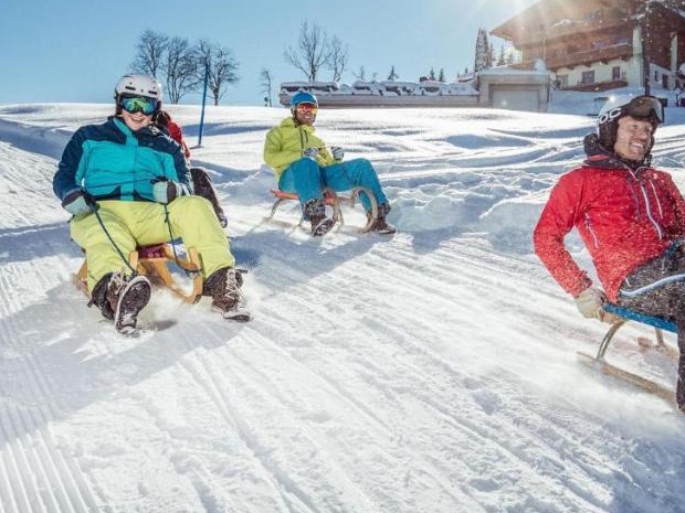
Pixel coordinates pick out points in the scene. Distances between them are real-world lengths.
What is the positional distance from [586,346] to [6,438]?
2821mm

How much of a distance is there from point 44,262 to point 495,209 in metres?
4.34

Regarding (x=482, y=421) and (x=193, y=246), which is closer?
(x=482, y=421)

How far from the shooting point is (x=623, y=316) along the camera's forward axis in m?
2.87

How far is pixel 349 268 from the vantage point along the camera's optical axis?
531 cm

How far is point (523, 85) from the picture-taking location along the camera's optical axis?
36.9 m

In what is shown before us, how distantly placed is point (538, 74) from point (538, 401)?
3773 cm

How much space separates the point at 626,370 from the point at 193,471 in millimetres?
2136

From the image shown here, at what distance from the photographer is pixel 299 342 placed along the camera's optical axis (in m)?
3.67

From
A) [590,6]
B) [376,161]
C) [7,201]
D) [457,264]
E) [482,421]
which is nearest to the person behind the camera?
[482,421]

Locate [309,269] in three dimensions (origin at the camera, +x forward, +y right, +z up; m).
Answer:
(5.37, -0.22, -0.10)

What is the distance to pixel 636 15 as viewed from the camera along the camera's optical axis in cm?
3494

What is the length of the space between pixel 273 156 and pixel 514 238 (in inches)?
130

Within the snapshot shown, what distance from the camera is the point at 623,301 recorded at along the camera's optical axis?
9.15ft

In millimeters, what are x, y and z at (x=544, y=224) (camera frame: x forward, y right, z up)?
(3050, 1115, 175)

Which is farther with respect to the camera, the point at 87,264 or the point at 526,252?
the point at 526,252

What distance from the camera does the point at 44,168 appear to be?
14.2 metres

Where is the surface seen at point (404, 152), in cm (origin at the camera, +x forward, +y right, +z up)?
(1384, 157, 250)

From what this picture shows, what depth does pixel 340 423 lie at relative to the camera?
2.70m

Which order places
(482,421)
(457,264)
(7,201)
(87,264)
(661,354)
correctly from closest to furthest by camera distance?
1. (482,421)
2. (661,354)
3. (87,264)
4. (457,264)
5. (7,201)

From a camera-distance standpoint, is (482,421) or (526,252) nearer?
(482,421)

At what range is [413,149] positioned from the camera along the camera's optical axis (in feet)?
46.9

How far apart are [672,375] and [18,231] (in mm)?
6913
